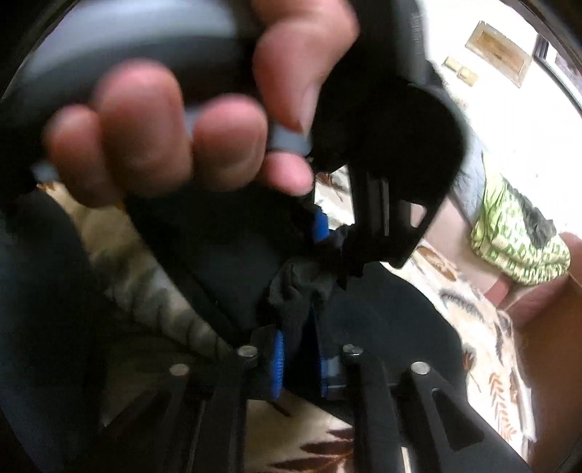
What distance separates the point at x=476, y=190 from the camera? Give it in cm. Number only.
48
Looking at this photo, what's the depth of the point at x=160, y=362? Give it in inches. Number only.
3
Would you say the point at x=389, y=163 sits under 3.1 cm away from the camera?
no
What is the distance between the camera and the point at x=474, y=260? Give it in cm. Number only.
52
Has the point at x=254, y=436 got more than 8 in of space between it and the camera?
no
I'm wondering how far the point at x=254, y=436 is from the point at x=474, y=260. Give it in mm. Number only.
711
